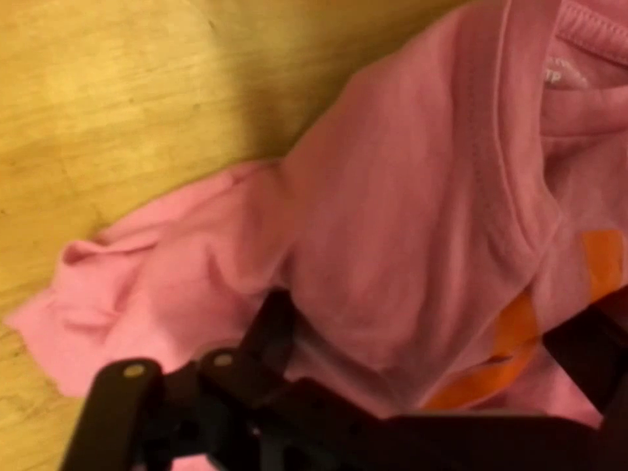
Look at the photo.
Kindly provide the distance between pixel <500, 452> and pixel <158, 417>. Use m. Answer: 0.064
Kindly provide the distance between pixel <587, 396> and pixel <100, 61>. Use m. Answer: 0.168
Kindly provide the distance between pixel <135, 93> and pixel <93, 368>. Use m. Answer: 0.090
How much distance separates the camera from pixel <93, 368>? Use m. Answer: 0.161
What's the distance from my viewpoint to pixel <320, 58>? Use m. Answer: 0.141
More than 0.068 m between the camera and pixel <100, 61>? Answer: Yes
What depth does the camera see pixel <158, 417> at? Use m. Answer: 0.093
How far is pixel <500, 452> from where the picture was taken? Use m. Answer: 0.085
